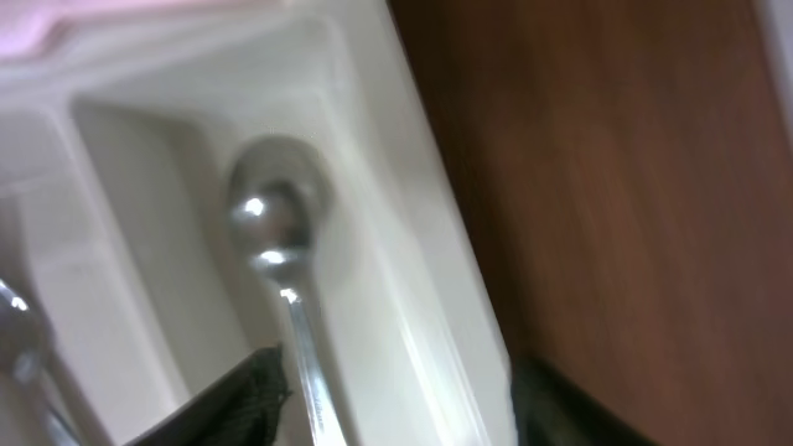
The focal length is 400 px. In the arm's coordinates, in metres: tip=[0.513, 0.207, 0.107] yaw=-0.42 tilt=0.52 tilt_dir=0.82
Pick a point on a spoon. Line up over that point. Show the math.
Spoon: pixel (268, 212)
Spot straight below the gripper: (355, 304)
Offset right in the image ≈ -0.042 m
Offset up in the image ≈ 0.044 m
Image right, in the arm's axes = (cos(yaw), sin(yaw)) = (cos(-0.42), sin(-0.42)) = (0.913, -0.408)
Image up, in the arm's axes = (-sin(yaw), cos(yaw)) = (0.408, 0.913)
Move = offset right * image right + offset up * image up = -0.042 * (0.913, -0.408) + 0.044 * (0.408, 0.913) = (-0.020, 0.057) m
Goal = tip + move = (0.513, 0.207) + (-0.020, 0.057) = (0.493, 0.264) m
Distance to move = sqrt((-0.020)^2 + 0.057^2) = 0.060 m
Lined up before the move (within 0.02 m)? 0.060 >= 0.02, so no
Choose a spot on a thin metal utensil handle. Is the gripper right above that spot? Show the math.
Thin metal utensil handle: pixel (324, 419)
Spot straight below the gripper: (355, 304)
Offset right in the image ≈ -0.014 m
Offset up in the image ≈ -0.057 m
Image right, in the arm's axes = (cos(yaw), sin(yaw)) = (cos(-0.42), sin(-0.42)) = (0.913, -0.408)
Image up, in the arm's axes = (-sin(yaw), cos(yaw)) = (0.408, 0.913)
Move = offset right * image right + offset up * image up = -0.014 * (0.913, -0.408) + (-0.057) * (0.408, 0.913) = (-0.036, -0.046) m
Goal = tip + move = (0.513, 0.207) + (-0.036, -0.046) = (0.477, 0.161) m
Distance to move = sqrt((-0.036)^2 + (-0.046)^2) = 0.058 m
Lined up (within 0.02 m)? 0.058 >= 0.02, so no
